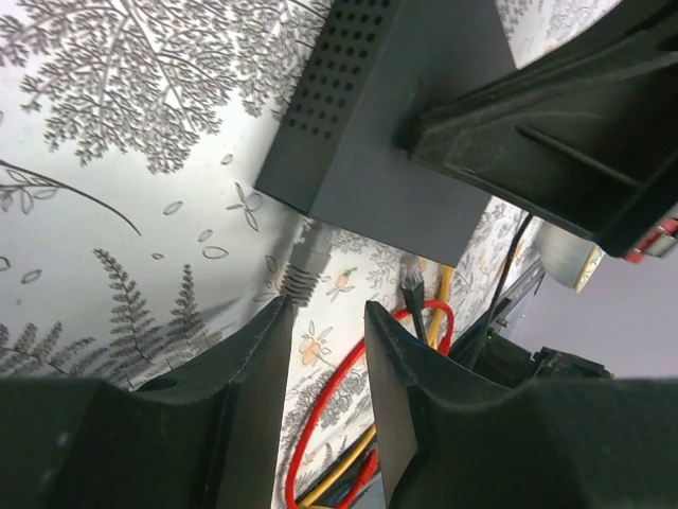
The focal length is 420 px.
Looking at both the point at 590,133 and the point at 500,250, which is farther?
the point at 500,250

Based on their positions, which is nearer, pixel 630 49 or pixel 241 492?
pixel 241 492

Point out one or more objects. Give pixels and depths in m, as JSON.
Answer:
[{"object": "grey plug", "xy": [308, 246], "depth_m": 0.145}]

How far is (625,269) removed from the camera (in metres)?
0.633

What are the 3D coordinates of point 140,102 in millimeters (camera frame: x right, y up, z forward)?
(-45, 37, 97)

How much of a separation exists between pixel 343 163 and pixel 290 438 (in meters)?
0.176

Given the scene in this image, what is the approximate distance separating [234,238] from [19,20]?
77mm

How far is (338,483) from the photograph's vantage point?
0.341m

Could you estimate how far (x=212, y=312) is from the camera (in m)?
0.145

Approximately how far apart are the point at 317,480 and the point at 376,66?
29.0cm

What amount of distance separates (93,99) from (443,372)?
3.66 inches

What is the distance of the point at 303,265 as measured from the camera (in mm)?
146

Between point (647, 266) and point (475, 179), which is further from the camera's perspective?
point (647, 266)

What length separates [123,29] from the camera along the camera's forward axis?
0.287ft

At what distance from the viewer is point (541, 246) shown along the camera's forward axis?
22.11 inches

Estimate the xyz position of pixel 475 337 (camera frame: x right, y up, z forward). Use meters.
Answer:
(0.174, -0.096, 0.500)

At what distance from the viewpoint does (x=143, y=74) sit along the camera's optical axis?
9.5cm

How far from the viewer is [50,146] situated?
0.087 metres
